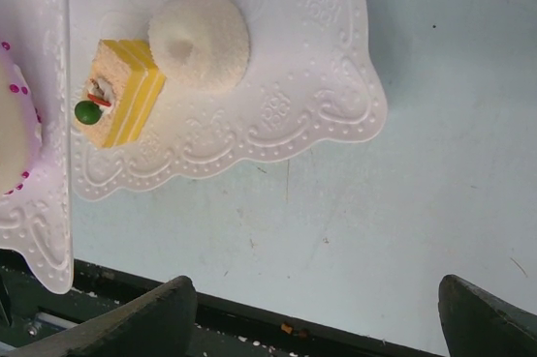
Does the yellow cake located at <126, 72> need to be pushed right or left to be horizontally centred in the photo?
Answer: Right
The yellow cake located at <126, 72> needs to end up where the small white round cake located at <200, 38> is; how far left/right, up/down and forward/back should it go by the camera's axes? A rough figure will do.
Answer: Right 5 cm, up 1 cm, back 2 cm
